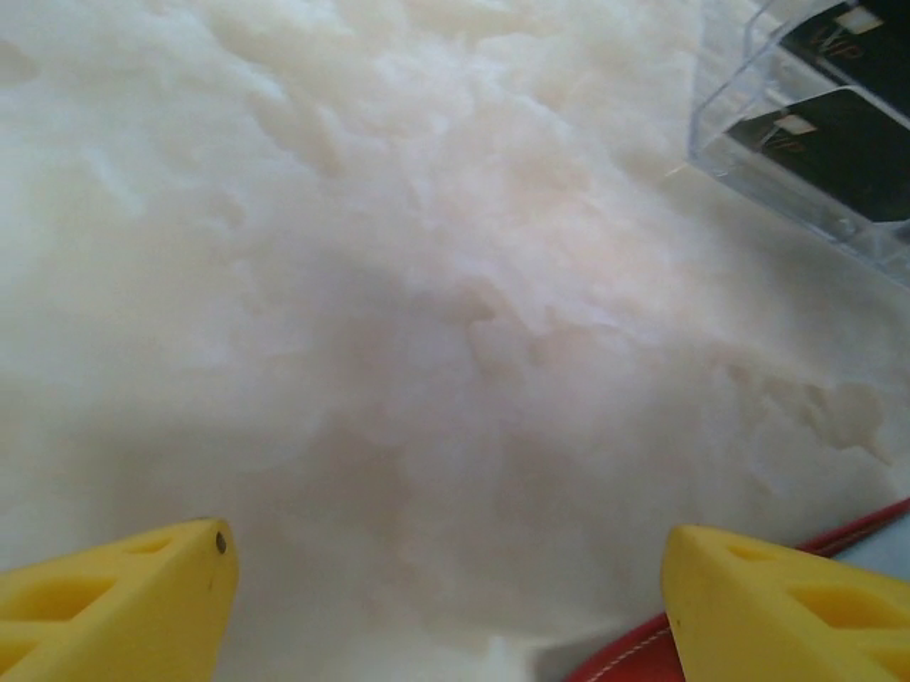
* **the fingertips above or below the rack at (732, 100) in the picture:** below
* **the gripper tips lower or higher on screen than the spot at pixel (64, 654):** higher
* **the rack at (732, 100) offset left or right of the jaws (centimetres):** right by 11.3
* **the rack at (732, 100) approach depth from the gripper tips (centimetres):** 17.5
